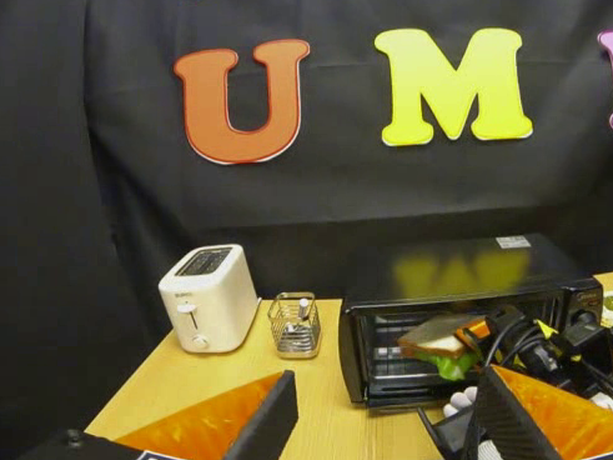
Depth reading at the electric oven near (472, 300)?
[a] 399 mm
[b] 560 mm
[a]

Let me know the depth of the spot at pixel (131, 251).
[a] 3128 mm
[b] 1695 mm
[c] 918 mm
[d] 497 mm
[c]

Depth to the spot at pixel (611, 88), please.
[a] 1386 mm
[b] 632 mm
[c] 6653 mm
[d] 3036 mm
[b]

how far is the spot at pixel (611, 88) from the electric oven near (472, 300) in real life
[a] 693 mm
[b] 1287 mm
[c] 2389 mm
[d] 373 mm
[a]

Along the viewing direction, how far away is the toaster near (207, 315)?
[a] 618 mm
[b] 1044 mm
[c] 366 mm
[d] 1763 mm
[a]

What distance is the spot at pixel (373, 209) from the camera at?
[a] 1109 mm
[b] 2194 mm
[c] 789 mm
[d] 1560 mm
[c]

